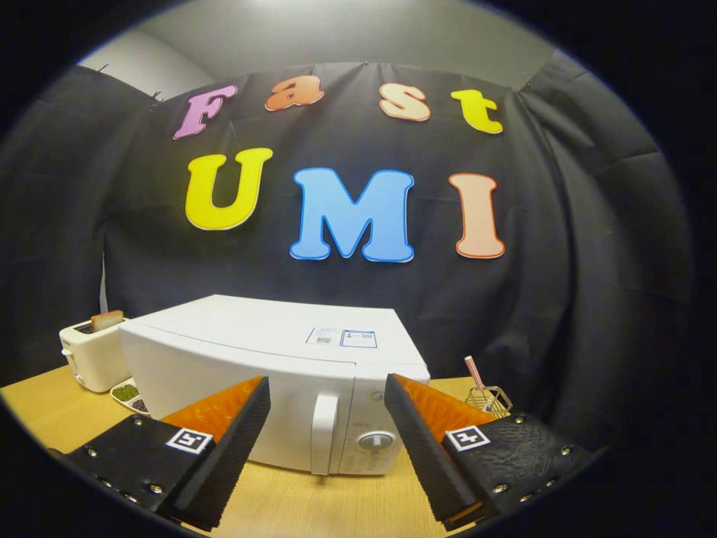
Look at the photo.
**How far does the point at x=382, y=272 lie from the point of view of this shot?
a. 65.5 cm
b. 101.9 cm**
a. 65.5 cm

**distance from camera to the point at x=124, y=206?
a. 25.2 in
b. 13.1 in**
a. 25.2 in

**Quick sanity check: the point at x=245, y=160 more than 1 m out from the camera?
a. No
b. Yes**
a. No

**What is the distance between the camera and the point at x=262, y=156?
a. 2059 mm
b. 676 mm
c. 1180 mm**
b. 676 mm

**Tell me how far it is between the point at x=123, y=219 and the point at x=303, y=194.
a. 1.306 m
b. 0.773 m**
b. 0.773 m

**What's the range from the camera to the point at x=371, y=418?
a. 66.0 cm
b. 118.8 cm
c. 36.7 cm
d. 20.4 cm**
d. 20.4 cm

